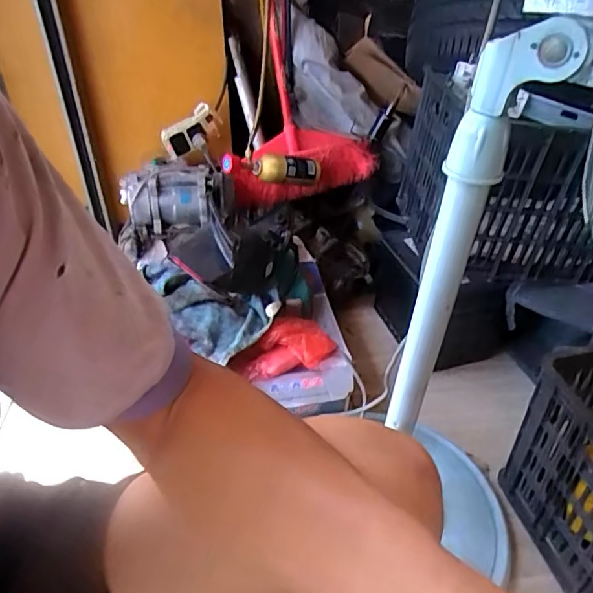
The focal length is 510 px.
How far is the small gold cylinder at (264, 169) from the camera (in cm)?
106.1
